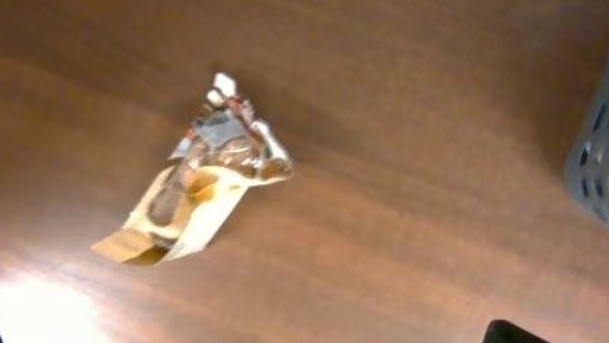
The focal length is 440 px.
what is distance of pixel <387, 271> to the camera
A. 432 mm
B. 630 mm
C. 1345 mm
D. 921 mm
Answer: A
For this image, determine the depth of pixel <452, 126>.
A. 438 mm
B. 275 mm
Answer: A
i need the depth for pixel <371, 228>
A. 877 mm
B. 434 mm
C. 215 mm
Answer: B
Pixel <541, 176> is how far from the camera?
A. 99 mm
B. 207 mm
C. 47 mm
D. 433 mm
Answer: D
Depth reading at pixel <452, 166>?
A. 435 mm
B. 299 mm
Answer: A
